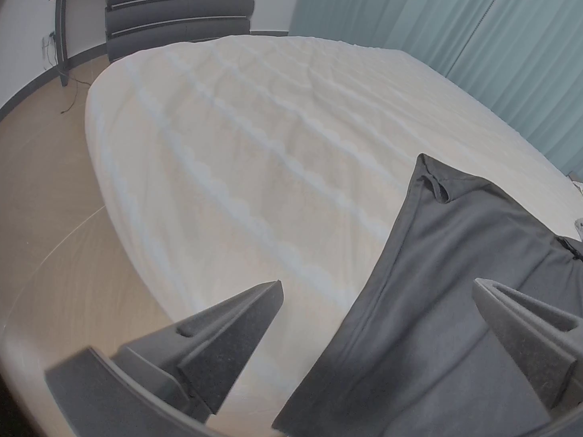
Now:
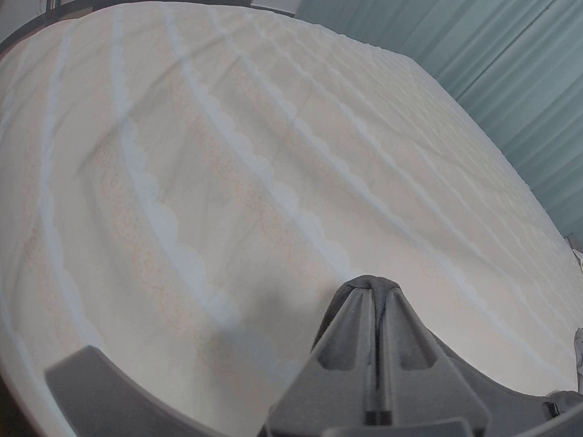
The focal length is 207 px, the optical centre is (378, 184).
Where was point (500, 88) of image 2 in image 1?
[480, 59]
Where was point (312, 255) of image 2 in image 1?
[406, 130]
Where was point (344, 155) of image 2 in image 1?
[399, 104]
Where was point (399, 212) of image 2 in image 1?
[430, 124]
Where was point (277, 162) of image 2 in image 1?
[379, 105]
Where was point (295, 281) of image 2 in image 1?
[405, 135]
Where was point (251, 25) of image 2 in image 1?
[316, 48]
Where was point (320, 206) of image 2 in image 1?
[401, 118]
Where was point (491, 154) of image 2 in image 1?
[481, 109]
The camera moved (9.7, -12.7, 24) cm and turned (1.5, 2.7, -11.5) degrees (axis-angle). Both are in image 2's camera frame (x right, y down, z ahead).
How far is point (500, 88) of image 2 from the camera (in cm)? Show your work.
Same point in image 1: (480, 59)
Lens distortion: too large to triangulate
Estimated depth ≈ 106.4 cm
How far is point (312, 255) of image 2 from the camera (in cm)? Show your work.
Same point in image 1: (406, 130)
Lens distortion: small
Without the rotation = (406, 130) rotated by (-1.5, -2.7, 11.5) degrees = (406, 142)
Parallax in y = 142 − 255 = -113 px
Pixels from centre = 142 − 184 = -42 px
Depth = (focal length × move down − pixels from centre × move ahead) ÷ parallax = (207 × (-12.7) − (-42) × 24) ÷ (-113) = (-2628.9 − (-1008)) ÷ (-113) = -1620.9 ÷ (-113) = 14.3 cm
